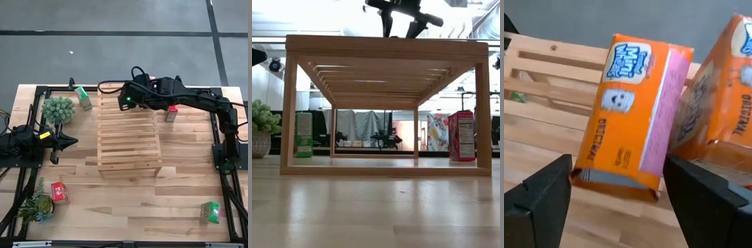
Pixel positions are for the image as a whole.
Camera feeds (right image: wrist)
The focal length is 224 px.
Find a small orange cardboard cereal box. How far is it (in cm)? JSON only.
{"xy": [633, 114], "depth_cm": 9.5}
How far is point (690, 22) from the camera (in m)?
1.473
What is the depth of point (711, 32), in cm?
143.2
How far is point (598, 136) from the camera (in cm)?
9.4
